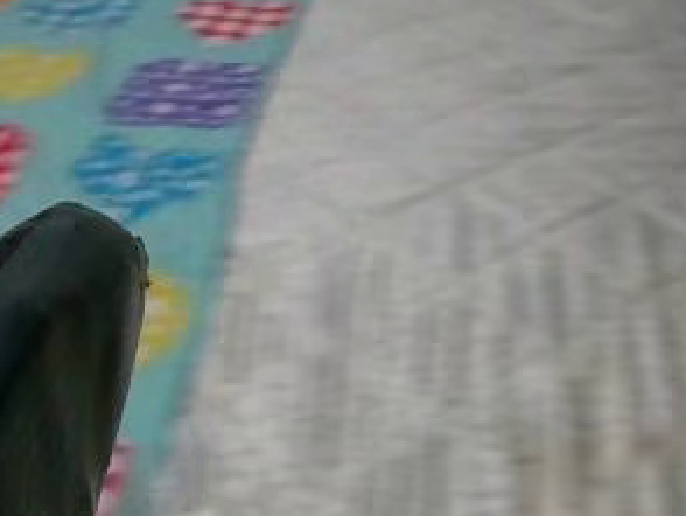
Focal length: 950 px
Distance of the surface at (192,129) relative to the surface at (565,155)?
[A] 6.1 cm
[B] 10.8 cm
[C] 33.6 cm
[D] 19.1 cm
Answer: C
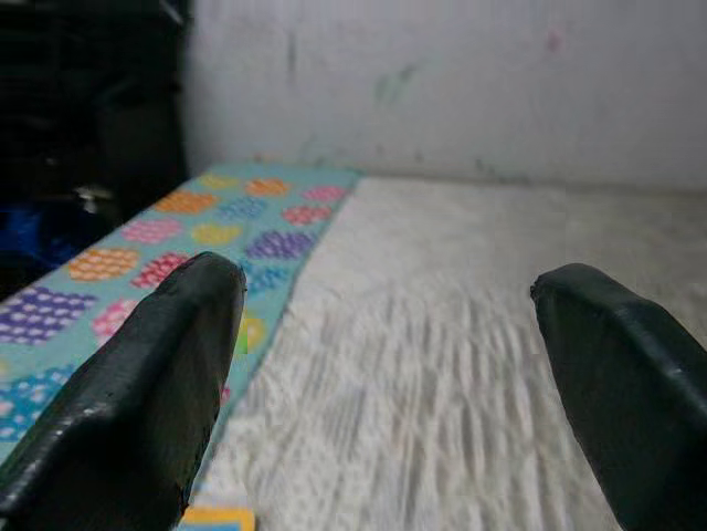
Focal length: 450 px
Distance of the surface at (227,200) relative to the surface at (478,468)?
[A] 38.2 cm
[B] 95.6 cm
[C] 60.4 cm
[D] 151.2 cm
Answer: B
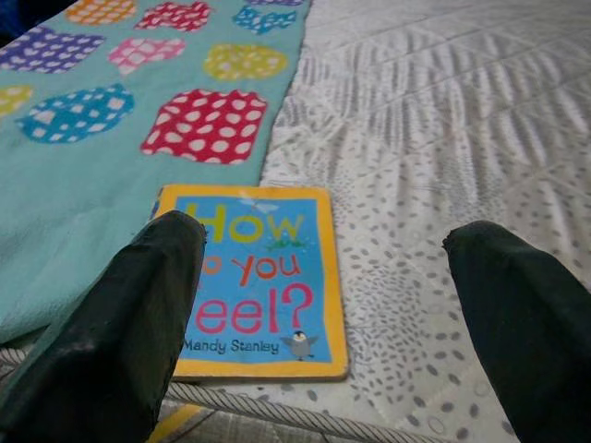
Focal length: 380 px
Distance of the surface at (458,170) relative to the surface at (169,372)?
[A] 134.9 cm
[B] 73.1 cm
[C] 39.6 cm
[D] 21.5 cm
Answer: C
